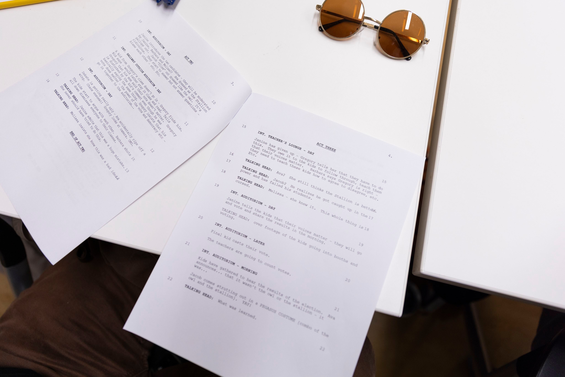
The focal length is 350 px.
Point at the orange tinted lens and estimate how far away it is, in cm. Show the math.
Location: (401, 34)
Endpoints: (385, 53), (417, 16)
Apparent size = sqrt((417 - 385)**2 + (53 - 16)**2) = 49 px
Physical size ~ 4.9 cm
Depth = focal length * physical size / apparent size = 350 * 4.9 / 49 = 35.0 cm
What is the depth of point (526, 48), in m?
0.35
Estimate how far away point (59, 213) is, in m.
0.32
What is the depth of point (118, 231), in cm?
32.1
